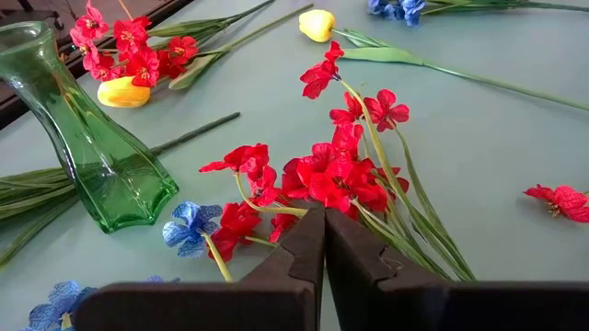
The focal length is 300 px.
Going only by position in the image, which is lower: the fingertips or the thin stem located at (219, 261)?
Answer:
the thin stem located at (219, 261)
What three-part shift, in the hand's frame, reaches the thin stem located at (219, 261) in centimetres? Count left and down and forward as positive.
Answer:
[5.5, 5.3, 4.5]
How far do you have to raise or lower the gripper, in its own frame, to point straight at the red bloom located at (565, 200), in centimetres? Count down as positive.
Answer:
2.8
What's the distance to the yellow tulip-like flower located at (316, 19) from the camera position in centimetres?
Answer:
35.8
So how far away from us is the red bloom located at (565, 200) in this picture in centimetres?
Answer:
18.7
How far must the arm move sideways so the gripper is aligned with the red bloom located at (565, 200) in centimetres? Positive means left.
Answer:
-15.9
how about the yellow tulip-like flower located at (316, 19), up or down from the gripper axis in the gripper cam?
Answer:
up
